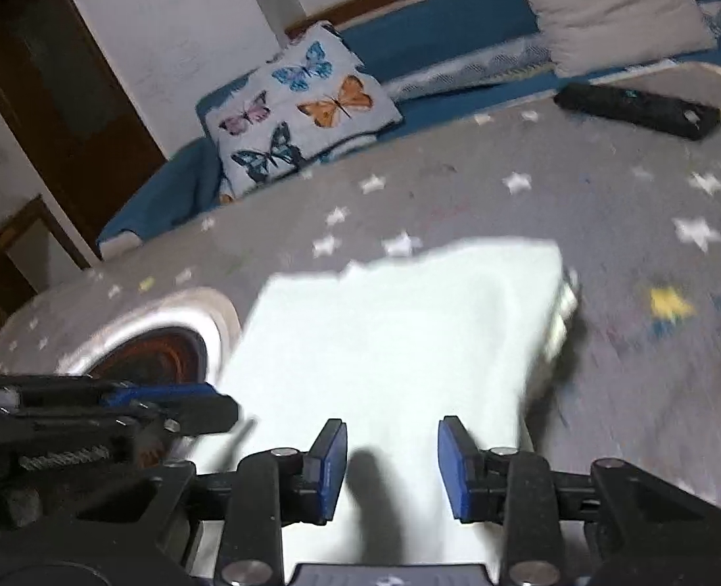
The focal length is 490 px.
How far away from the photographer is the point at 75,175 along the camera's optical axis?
7.986 ft

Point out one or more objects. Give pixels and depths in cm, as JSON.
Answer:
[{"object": "pale green folded cloth", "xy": [390, 331], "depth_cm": 22.3}]

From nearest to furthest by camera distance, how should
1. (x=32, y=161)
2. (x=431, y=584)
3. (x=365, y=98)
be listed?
(x=431, y=584) → (x=365, y=98) → (x=32, y=161)

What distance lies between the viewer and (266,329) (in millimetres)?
278

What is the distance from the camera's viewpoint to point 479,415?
0.154 metres

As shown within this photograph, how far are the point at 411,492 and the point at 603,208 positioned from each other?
21.5 cm

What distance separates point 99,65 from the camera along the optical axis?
6.414 ft

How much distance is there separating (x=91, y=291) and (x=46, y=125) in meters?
2.472

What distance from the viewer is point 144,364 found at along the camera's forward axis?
0.385m

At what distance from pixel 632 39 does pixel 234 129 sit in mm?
1398

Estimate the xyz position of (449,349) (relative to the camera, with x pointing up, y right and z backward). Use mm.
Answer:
(-23, 36, -194)

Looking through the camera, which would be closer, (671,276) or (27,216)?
(671,276)

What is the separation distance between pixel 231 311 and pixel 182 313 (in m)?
0.074

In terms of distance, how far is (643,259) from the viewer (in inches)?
8.74

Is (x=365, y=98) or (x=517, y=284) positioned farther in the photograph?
(x=365, y=98)

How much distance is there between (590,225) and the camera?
0.262 meters

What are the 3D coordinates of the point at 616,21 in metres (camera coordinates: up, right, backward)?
(0.897, 0.811, -1.237)

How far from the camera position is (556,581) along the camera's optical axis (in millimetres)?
49
